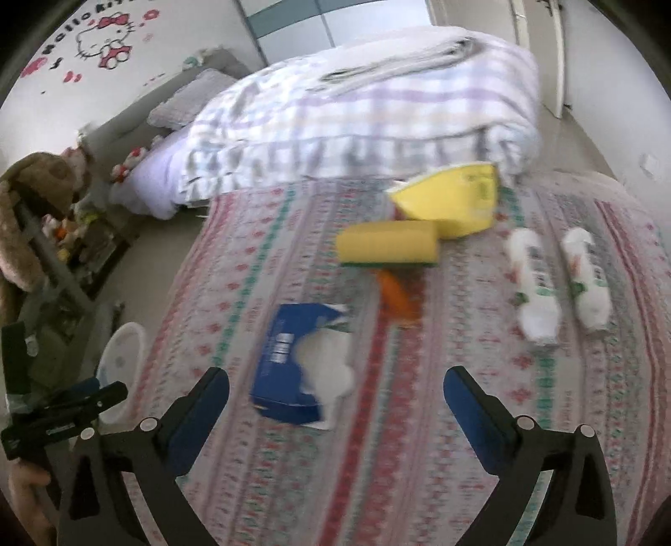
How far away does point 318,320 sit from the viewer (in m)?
0.217

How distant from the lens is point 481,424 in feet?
0.234

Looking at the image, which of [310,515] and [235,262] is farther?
[235,262]

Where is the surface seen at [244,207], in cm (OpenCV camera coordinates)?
(-15.0, -14.2, 38.3)

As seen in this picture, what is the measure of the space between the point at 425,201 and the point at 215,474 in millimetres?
328

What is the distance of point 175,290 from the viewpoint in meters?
0.331

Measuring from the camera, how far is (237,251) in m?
0.334

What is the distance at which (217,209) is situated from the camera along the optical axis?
0.403m

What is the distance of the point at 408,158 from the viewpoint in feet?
0.846

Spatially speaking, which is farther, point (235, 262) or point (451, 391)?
point (235, 262)

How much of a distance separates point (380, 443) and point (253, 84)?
609 mm

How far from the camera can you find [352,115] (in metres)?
0.249

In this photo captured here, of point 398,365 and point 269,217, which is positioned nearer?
point 398,365

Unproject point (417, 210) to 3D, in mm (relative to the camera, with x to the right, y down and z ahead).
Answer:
(78, -82, 234)

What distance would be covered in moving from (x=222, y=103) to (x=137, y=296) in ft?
3.134

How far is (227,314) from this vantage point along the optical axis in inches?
10.95

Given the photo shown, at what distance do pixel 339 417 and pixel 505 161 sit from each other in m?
0.293
